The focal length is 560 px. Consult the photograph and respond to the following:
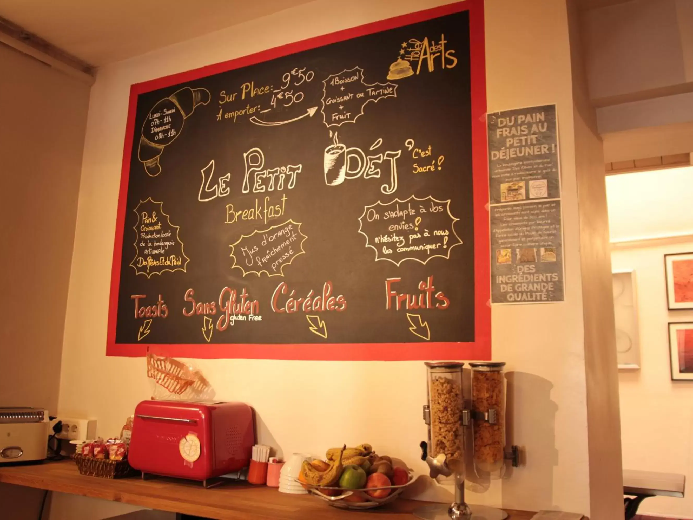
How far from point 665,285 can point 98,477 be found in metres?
5.04

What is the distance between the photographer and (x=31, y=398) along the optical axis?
2853 mm

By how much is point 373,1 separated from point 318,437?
1850 mm

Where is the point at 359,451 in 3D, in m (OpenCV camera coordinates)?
(0.05, 0.67, 1.97)

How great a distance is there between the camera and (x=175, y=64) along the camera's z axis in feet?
9.72

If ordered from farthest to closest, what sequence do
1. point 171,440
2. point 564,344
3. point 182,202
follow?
point 182,202 > point 171,440 > point 564,344

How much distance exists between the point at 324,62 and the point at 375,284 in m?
1.04

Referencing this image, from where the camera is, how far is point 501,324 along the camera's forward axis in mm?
1955

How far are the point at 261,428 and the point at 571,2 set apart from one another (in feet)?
6.96

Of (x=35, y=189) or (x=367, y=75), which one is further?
(x=35, y=189)

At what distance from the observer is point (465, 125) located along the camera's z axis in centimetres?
213

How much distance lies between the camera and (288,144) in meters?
2.53

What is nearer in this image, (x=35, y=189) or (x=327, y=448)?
(x=327, y=448)

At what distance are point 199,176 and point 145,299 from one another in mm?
666

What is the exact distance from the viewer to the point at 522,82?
2060 mm

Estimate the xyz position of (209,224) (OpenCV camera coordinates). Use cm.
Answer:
(-66, -17, 267)

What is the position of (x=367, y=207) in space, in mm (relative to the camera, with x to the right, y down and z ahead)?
(87, -213, 2267)

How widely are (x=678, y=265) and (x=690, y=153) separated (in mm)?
2202

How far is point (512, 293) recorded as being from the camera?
1.95m

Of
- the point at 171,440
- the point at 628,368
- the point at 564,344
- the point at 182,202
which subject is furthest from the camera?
the point at 628,368

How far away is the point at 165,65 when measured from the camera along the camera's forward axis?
3.00m

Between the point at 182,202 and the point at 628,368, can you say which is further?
the point at 628,368

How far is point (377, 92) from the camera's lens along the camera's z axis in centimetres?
234
